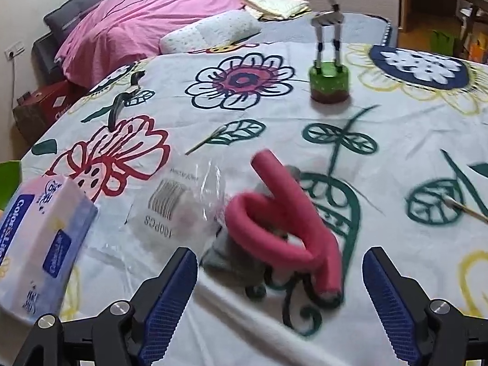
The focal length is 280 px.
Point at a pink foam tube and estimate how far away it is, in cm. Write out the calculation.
Position in the image: (291, 212)
Edges: (249, 191), (338, 293)
Apparent size = sqrt((338 - 249)^2 + (293 - 191)^2) = 135 px
Real size: about 7.7 cm
Distance = focal length * real size / apparent size = 280 * 7.7 / 135 = 16.0 cm
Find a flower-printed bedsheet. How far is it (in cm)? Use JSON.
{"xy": [428, 127], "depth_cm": 25.0}
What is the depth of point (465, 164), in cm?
21.0
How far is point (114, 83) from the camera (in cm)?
43.9
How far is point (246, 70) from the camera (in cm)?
37.7
